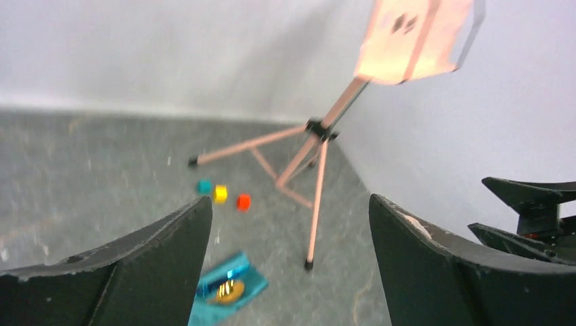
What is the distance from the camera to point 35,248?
46.2cm

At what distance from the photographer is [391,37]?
338 millimetres

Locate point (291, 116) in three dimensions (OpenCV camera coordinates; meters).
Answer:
(-0.003, -0.171, 1.056)

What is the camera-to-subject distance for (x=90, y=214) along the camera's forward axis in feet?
1.750

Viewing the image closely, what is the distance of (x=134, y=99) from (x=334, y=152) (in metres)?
0.656

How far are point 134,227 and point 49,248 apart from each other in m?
0.126

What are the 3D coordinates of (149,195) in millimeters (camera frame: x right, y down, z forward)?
(-300, 66, 615)

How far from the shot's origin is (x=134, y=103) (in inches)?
28.76

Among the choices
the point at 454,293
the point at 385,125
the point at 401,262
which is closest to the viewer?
the point at 454,293

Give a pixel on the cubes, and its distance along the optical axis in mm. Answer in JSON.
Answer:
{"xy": [220, 193], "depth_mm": 675}

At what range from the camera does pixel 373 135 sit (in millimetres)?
1038

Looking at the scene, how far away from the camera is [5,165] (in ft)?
1.695

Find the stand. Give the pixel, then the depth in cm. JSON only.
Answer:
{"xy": [316, 197], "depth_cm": 64.8}

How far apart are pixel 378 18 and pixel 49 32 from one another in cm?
59.2

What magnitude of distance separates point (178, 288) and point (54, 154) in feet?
2.084

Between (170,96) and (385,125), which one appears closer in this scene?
(170,96)

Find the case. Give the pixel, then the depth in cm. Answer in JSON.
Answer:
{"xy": [250, 280], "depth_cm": 58.4}

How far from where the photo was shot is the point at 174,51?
674 millimetres

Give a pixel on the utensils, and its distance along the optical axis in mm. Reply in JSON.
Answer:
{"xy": [228, 291], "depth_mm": 549}

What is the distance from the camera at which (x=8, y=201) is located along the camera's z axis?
485 mm

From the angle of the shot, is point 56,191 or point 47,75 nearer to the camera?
point 56,191
